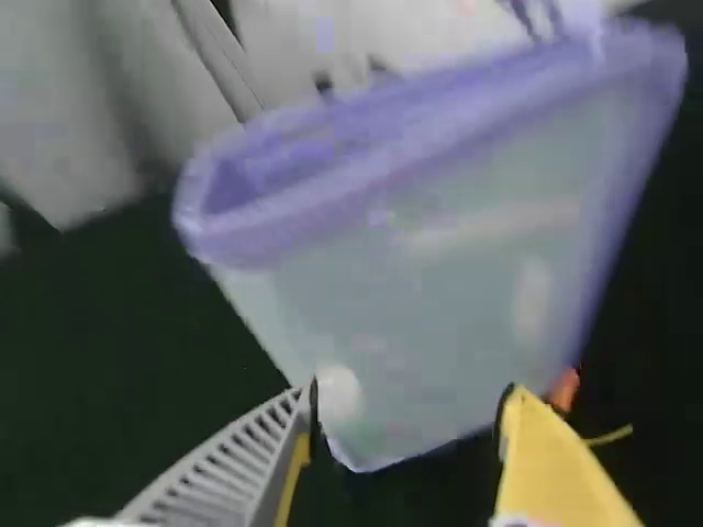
Prompt: Relative to the camera, is the surface at (67, 497) farther off than the surface at (87, 316)?
Response: No.

Prompt: Along the camera's depth axis, how much farther is the surface at (28, 134) than the surface at (157, 326)? No need to be exact.
Response: About 7 in.

Prompt: Which has the larger depth value, the surface at (310, 488) or the surface at (81, 168)?
Response: The surface at (81, 168).

Prompt: depth from camera for the surface at (46, 26)
No need to be exact.
Response: About 20 in.

Prompt: Length of the straight line joining the surface at (310, 488) and the surface at (46, 26)? No need to be exact.
Response: About 21 in.

Prompt: distance between the surface at (28, 134) and the surface at (87, 316)? No need to be exact.
Response: About 12 in.

